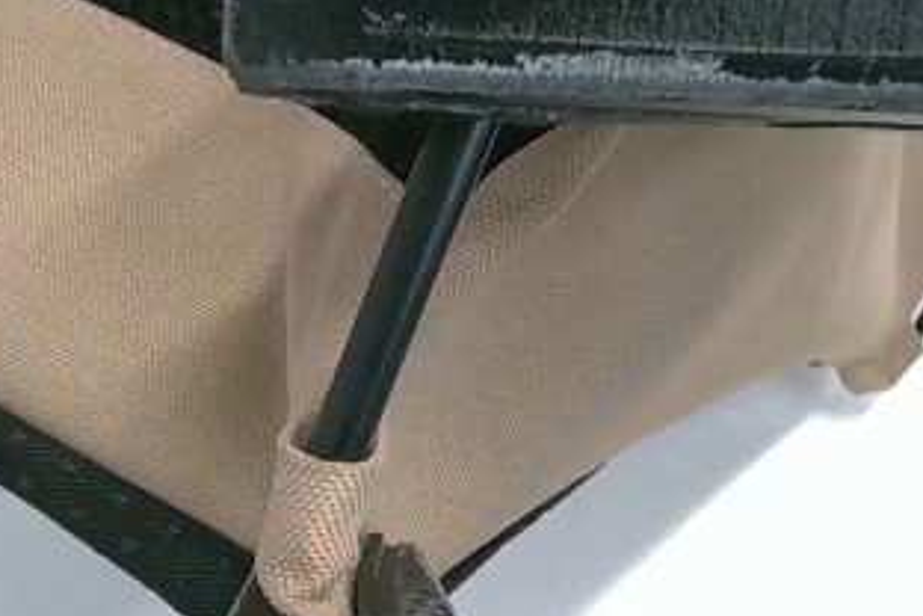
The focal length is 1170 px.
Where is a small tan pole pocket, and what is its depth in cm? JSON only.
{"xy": [309, 519], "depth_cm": 11.8}
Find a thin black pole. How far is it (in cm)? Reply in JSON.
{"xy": [406, 282], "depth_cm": 11.3}
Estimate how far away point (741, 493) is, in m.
0.47
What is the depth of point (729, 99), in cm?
9.2
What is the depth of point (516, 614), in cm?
44.2
